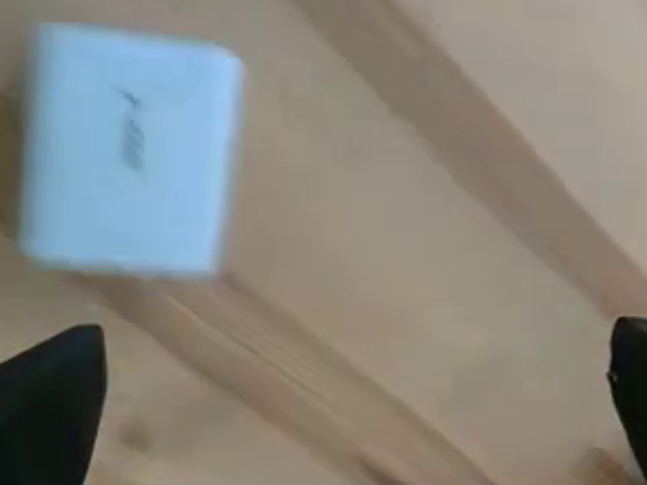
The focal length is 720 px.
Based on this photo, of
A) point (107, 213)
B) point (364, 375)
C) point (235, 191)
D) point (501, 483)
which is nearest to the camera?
point (107, 213)

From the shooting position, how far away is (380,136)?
0.578 ft

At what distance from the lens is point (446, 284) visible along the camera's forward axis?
0.626 feet

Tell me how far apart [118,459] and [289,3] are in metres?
0.12

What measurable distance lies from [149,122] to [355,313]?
77mm

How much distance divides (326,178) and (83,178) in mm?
62

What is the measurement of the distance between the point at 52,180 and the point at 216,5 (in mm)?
55

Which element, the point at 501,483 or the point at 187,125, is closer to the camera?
the point at 187,125

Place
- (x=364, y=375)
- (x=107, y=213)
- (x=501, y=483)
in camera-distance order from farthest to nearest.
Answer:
1. (x=501, y=483)
2. (x=364, y=375)
3. (x=107, y=213)

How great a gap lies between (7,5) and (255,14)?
0.05m

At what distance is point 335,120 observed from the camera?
0.17 m

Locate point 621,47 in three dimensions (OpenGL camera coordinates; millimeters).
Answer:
(77, 50, -188)

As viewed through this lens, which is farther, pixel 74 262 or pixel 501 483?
pixel 501 483

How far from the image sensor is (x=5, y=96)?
0.15 m

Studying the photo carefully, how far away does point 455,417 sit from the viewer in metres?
0.20

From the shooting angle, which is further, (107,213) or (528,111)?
(528,111)

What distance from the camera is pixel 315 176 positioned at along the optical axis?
0.17 metres

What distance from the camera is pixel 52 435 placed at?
88mm

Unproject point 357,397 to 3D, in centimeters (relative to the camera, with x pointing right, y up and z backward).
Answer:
(0.9, -4.1, -19.2)

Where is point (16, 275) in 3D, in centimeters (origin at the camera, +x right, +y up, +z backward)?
(-6.9, -0.7, -16.2)

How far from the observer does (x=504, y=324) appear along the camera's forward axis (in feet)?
0.65

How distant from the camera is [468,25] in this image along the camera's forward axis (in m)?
0.17

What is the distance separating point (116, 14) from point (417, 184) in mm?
81
